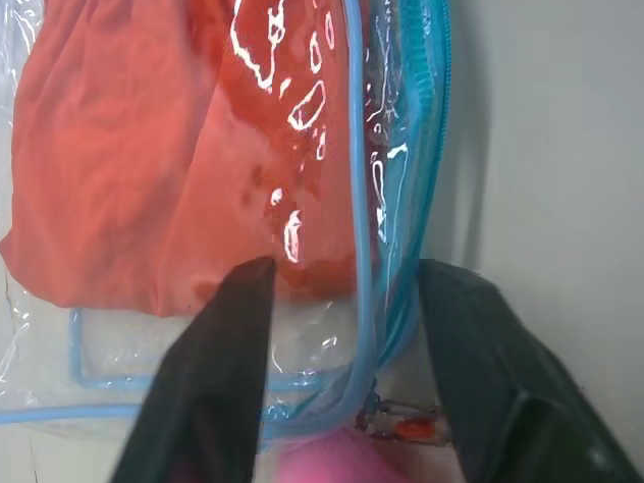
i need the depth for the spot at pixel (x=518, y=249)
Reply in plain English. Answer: It's 103 millimetres away.
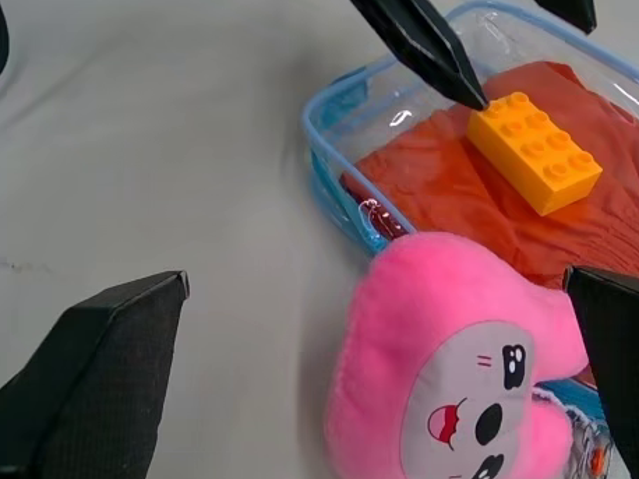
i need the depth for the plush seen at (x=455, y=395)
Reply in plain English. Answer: It's 167 millimetres away.
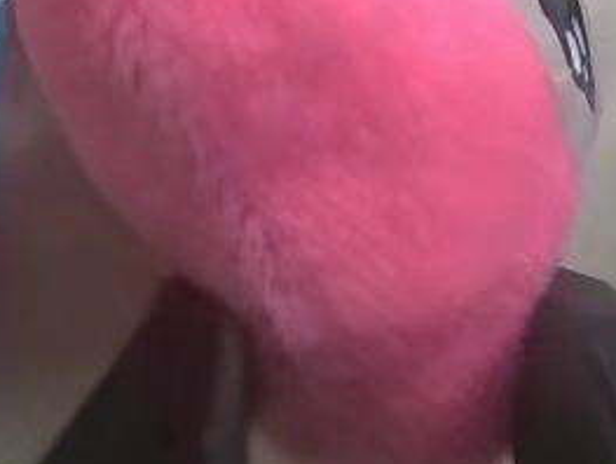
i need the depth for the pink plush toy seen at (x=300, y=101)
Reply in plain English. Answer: It's 71 millimetres away.
